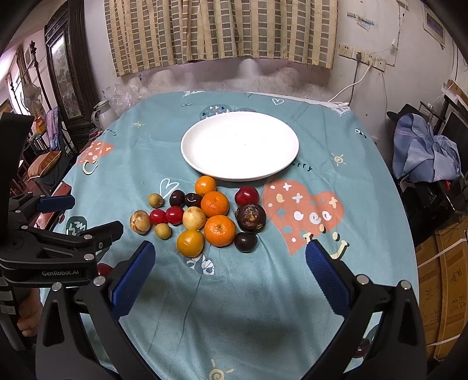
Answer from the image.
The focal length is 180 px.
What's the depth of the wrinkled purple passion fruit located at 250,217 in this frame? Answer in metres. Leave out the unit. 0.259
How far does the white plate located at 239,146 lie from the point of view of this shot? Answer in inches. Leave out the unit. 15.9
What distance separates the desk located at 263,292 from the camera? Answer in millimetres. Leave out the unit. 210
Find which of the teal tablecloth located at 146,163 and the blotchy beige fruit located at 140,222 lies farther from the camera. teal tablecloth
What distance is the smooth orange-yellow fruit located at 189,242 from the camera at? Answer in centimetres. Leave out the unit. 23.5
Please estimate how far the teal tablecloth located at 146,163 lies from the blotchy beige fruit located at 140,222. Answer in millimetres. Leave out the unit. 179
